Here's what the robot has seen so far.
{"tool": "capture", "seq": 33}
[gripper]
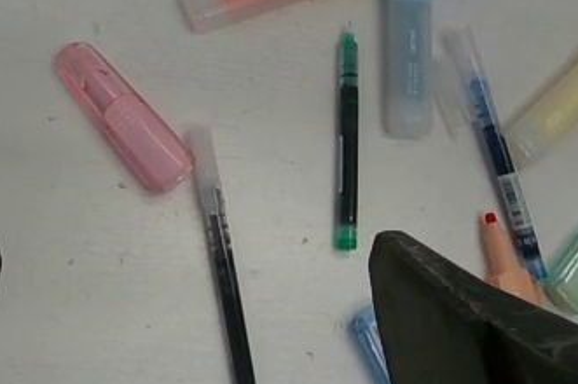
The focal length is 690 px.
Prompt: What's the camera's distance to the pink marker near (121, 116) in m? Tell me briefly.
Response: From where the picture was taken, the pink marker near (121, 116) is about 0.326 m away.

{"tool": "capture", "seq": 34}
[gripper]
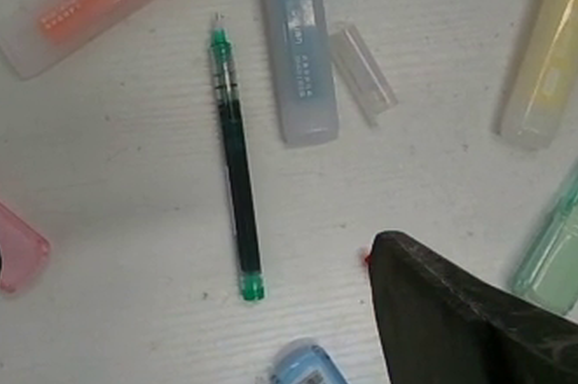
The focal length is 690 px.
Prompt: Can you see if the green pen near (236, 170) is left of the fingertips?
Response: nope

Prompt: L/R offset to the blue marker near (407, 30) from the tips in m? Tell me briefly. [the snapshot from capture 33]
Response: Taken left-right from the claw, the blue marker near (407, 30) is located 0.112 m right.

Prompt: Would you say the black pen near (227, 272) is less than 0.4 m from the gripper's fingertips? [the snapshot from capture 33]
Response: yep

